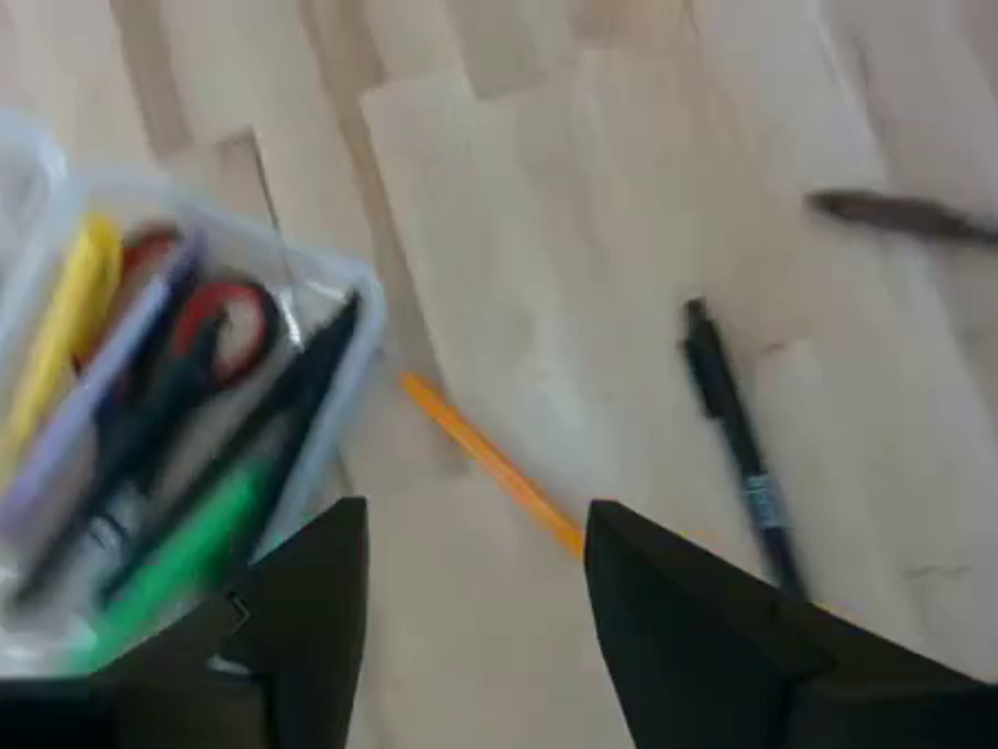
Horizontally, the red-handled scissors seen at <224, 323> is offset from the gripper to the left.
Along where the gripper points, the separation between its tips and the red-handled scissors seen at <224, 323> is 17 centimetres.
